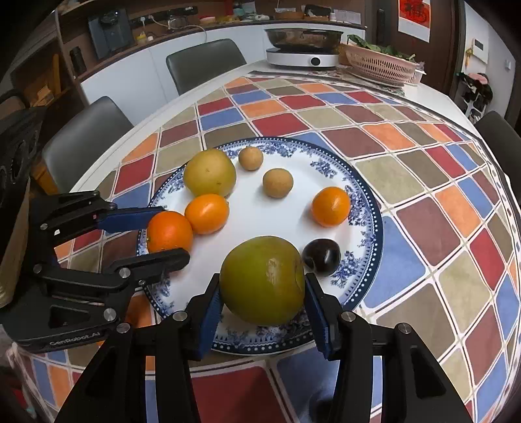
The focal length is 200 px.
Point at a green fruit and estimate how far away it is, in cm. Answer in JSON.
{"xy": [262, 280], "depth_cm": 8.7}
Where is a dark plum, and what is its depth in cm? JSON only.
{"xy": [321, 256], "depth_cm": 12.5}
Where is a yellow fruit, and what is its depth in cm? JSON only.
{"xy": [210, 172], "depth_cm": 15.8}
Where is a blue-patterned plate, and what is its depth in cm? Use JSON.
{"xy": [365, 211], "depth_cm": 15.3}
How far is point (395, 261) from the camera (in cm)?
13.9
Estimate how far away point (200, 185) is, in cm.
15.9
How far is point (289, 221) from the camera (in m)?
0.168
